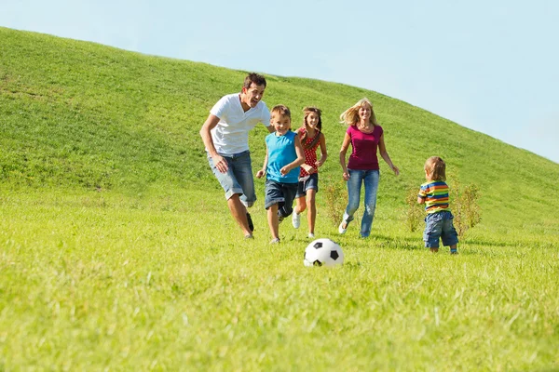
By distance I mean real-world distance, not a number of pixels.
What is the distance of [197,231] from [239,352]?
766 cm

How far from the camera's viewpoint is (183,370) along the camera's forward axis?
9.57 ft

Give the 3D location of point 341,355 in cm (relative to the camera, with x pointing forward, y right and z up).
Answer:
(329, 37, -101)

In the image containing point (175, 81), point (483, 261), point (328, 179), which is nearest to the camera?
point (483, 261)

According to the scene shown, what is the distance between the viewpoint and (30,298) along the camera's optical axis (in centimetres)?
406

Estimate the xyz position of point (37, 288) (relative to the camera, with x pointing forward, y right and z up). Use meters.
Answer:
(4.33, -1.88, -0.80)

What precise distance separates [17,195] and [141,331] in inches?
663

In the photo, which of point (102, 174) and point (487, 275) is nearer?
point (487, 275)

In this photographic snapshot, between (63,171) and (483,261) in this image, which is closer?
(483,261)

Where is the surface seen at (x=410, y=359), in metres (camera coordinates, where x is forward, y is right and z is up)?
(3.31, 0.78, -1.04)

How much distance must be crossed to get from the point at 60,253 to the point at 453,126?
5156 cm

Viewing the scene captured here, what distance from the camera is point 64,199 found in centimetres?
1847

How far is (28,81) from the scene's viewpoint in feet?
103

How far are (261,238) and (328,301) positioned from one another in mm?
5251

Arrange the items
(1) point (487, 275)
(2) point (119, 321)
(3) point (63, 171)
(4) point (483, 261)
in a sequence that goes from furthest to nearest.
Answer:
(3) point (63, 171) → (4) point (483, 261) → (1) point (487, 275) → (2) point (119, 321)

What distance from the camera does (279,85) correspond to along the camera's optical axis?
162 feet

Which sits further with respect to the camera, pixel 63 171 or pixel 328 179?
pixel 328 179

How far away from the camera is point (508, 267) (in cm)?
727

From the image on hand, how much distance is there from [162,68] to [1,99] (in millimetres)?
17494

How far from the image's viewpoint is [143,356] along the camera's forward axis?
3.09 m

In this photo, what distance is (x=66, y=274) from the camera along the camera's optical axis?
16.1ft

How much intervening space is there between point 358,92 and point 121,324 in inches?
2182

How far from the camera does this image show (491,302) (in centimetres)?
457
